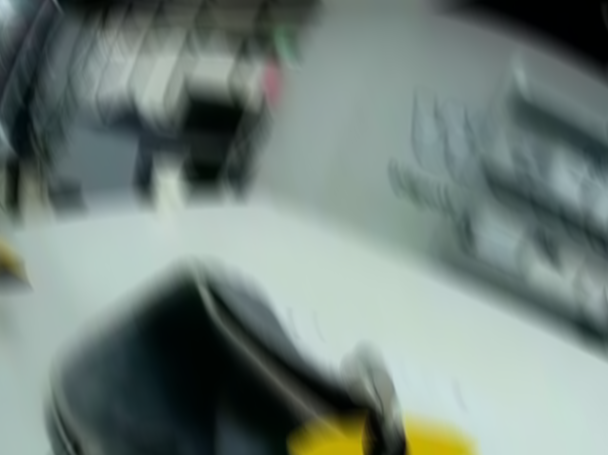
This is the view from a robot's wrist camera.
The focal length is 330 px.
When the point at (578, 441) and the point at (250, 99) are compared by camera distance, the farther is the point at (250, 99).
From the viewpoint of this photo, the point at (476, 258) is 1.9 m away.
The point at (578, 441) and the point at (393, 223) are 2.4 m apart.
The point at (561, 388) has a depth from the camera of 0.4 m.
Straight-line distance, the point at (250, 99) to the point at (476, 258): 2.8 m.
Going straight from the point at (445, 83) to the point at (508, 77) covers 0.5 m.
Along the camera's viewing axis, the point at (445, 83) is 2.4 m out.
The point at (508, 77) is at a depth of 2.1 m.
